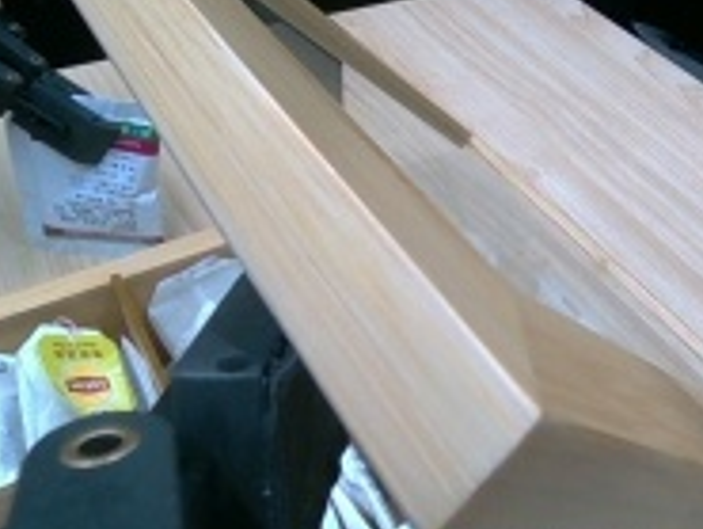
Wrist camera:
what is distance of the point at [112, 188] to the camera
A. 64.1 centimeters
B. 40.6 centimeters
B
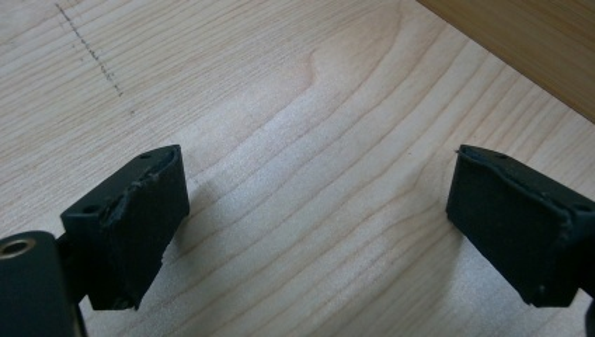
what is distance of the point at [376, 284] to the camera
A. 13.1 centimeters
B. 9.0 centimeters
B
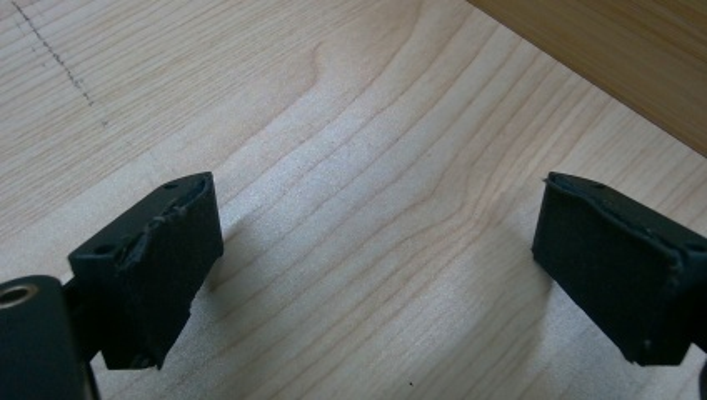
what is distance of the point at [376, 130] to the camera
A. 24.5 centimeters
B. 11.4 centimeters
B
